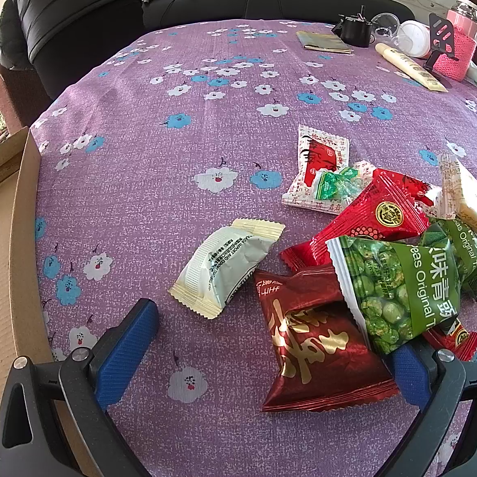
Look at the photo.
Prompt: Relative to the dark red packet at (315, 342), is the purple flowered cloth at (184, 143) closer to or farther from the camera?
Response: Farther

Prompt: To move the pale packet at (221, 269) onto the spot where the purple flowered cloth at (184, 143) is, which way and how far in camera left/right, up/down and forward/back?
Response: Left 43 millimetres, up 83 millimetres, forward 74 millimetres

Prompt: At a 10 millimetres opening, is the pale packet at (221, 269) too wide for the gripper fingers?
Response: Yes

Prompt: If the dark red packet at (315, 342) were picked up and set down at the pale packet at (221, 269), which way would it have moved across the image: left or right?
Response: Left

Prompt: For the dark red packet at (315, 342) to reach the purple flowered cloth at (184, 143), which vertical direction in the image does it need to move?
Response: Up

